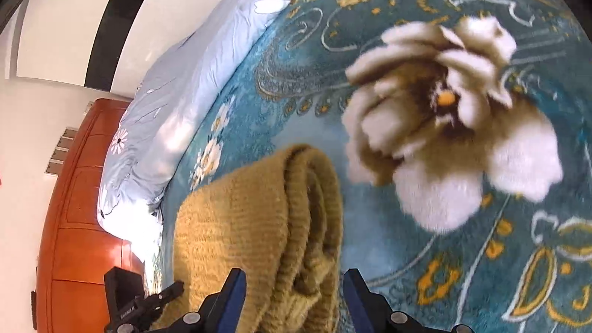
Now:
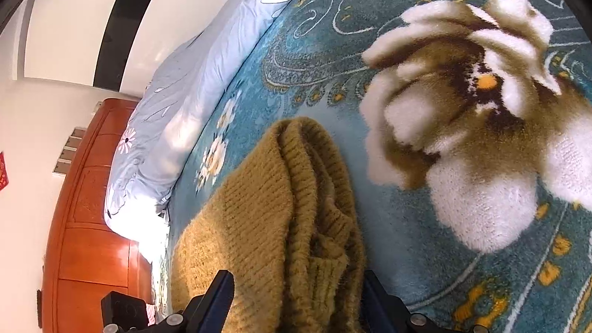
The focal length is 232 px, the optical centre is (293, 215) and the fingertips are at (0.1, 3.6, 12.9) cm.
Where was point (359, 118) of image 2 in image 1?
[341, 128]
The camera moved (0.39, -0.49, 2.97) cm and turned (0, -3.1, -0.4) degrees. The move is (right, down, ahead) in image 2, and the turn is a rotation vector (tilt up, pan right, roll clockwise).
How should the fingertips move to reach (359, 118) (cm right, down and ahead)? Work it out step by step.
In image 1: (341, 128)
Lens distortion: small
With the camera's turn undone = (341, 128) rotated by (0, 3.1, 0.4) degrees = (355, 127)
Disparity in y = 127 - 118 = 9 px, too small to triangulate
Depth ≈ 13.2 cm
Right of the camera ≈ 4.1 cm
Down from the camera ≈ -6.1 cm
From the fingertips = (right, down, depth) - fingertips = (4.1, -6.1, 13.2) - (0.1, 3.6, 12.9) = (4.0, -9.7, 0.3) cm
Is that point where the fingertips would close? no
